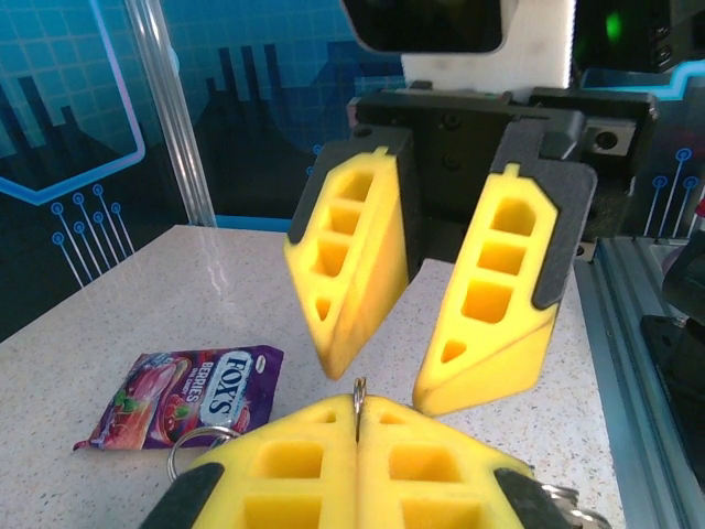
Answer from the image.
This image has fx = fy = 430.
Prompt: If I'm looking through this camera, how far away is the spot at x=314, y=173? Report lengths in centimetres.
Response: 13.3

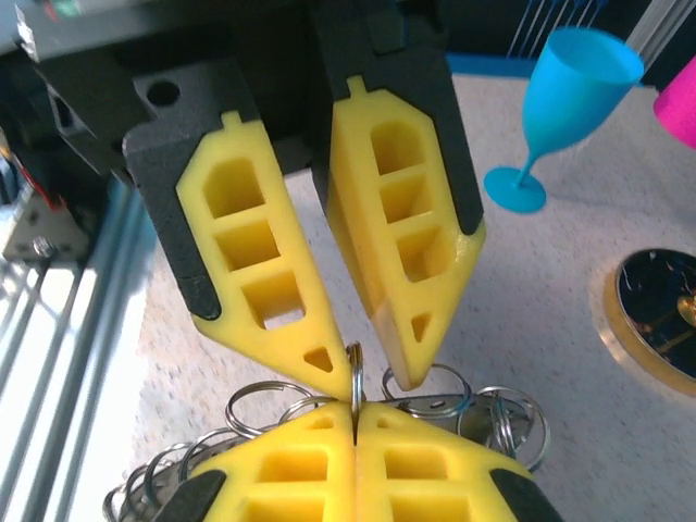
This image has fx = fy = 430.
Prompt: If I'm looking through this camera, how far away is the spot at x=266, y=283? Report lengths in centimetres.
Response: 8.4

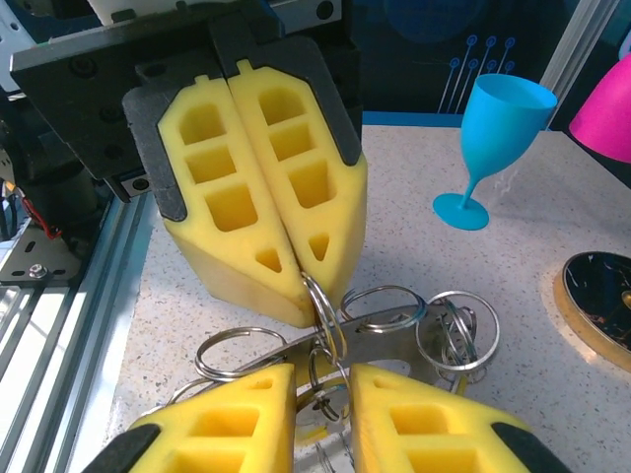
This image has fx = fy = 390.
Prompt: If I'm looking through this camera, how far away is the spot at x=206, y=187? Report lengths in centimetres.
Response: 9.0

